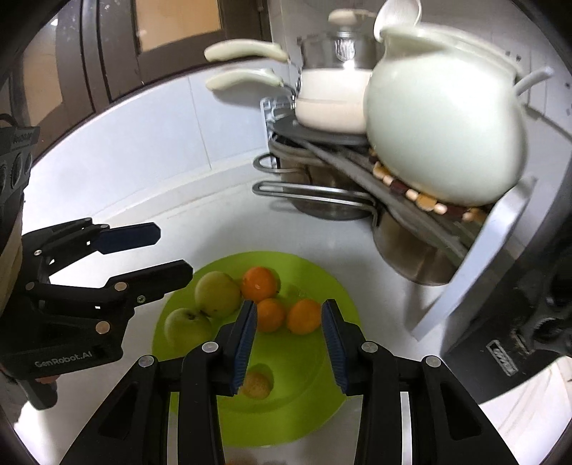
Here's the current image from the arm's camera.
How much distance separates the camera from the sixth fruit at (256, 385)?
157 mm.
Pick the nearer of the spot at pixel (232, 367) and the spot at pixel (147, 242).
The spot at pixel (232, 367).
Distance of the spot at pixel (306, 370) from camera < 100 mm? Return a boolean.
False
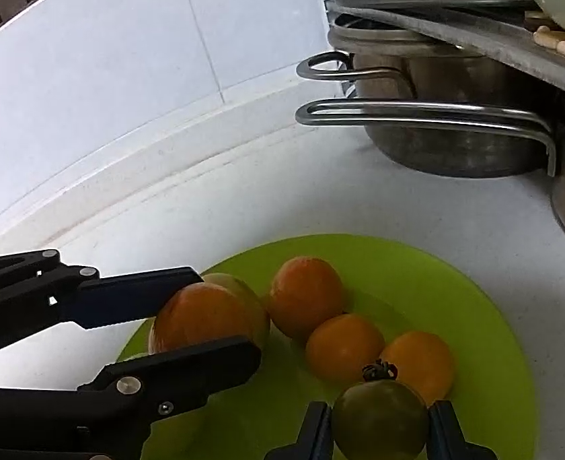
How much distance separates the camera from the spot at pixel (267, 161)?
390 mm.
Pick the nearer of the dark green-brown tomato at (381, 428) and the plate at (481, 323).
The dark green-brown tomato.
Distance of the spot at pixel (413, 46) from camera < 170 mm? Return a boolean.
False
